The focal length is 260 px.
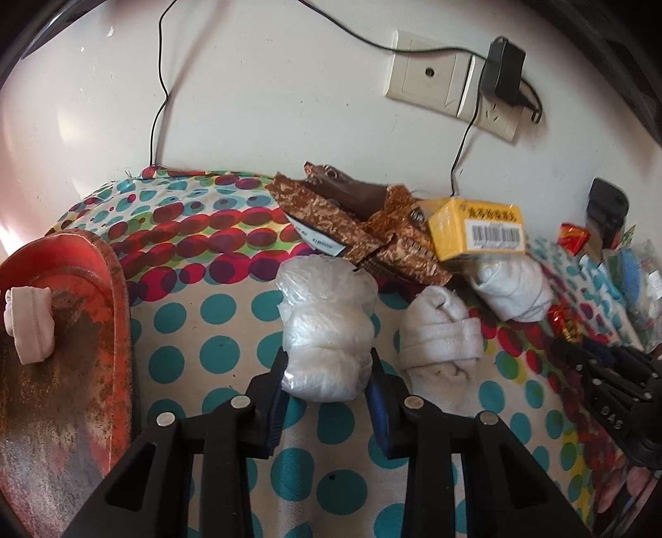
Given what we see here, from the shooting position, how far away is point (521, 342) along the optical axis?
0.161 m

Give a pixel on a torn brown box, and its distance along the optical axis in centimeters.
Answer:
[356,219], 13.2 centimeters

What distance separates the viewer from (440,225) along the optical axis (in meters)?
0.133

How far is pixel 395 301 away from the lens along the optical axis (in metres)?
0.176

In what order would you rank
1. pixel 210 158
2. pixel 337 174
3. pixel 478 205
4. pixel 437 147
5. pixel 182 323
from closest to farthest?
pixel 478 205
pixel 182 323
pixel 337 174
pixel 437 147
pixel 210 158

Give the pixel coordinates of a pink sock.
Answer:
[29,323]

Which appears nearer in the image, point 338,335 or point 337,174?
point 338,335

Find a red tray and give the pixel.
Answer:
(95, 298)

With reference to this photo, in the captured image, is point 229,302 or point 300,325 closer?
point 300,325

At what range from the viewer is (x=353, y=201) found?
5.19 inches

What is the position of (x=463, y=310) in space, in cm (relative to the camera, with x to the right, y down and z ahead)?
(8.1, 1.5, 13.5)

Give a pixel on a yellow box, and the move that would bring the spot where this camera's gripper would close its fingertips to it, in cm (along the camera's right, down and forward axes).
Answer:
[476, 228], offset (7.8, -6.5, -1.7)

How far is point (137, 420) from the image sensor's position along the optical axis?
0.093m

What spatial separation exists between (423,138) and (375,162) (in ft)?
0.220

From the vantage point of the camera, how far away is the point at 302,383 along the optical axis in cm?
8.9

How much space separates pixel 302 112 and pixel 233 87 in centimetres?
8.6

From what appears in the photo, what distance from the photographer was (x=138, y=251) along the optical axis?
17.7 cm

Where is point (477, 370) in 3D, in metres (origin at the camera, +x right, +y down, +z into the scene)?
(0.101, 0.057, 0.143)

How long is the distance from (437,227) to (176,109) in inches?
12.62

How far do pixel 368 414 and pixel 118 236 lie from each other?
26.4 cm

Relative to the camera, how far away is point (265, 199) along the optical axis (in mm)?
247
